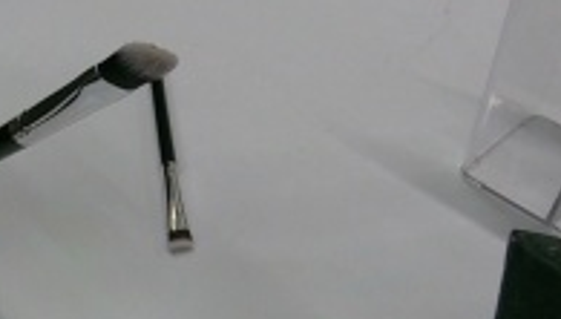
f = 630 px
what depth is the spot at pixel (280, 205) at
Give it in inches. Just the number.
10.9
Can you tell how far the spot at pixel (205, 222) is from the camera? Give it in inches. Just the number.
10.7
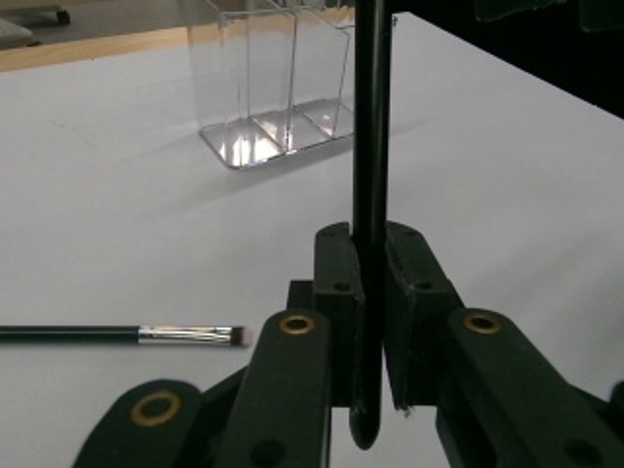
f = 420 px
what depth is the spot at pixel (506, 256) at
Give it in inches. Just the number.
10.0
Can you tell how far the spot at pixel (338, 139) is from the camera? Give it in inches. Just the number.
12.8
